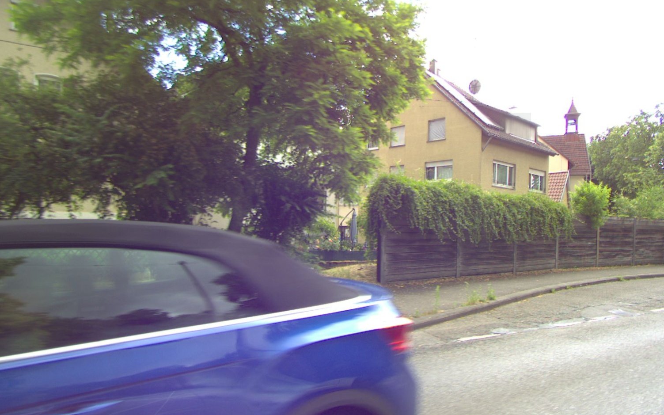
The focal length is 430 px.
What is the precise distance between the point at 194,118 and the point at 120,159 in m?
1.92

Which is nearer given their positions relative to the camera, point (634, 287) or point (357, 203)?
point (357, 203)

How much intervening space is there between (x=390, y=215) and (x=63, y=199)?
6854 mm

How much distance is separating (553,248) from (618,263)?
169 inches

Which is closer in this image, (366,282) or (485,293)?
(366,282)

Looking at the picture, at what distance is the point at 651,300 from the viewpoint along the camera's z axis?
33.4 feet

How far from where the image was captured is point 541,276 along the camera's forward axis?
12580mm

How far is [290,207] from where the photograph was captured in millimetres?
8423

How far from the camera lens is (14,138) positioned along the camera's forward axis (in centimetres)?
527

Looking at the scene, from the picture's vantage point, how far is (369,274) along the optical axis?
2.28 m

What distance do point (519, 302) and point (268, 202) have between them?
548 centimetres

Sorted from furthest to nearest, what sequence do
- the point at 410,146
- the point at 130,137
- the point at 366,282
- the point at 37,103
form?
the point at 410,146 → the point at 37,103 → the point at 130,137 → the point at 366,282

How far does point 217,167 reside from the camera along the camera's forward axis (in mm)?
6821

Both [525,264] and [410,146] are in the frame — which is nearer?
[525,264]

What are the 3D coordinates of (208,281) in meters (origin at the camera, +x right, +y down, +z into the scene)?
(-0.59, 0.34, 2.04)

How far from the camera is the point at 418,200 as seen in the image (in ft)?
35.6

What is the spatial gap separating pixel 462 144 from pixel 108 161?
912 inches

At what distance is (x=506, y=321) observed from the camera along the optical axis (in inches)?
291

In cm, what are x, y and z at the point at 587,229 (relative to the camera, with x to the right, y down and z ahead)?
(1016, 85, 1777)

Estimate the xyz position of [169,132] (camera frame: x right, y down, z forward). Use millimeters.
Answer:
(-2311, -1025, 6159)

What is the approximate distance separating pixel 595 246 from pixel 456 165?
9.64 m

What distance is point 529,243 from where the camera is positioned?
49.8ft

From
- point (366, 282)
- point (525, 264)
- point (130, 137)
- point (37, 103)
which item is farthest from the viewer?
point (525, 264)
